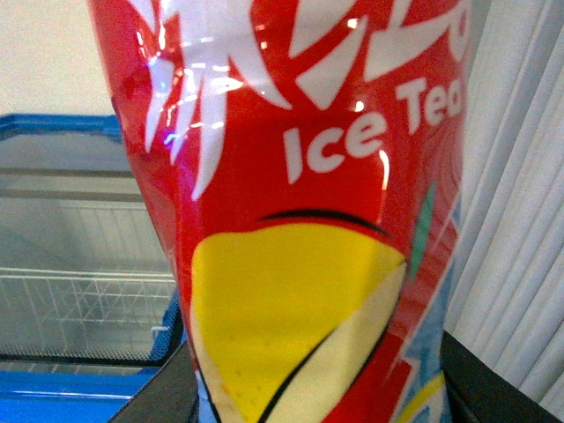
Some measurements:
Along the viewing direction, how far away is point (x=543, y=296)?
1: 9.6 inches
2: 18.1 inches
2
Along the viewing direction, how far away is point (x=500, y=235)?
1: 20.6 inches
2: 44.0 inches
1
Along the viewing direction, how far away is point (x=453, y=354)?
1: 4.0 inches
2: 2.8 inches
2
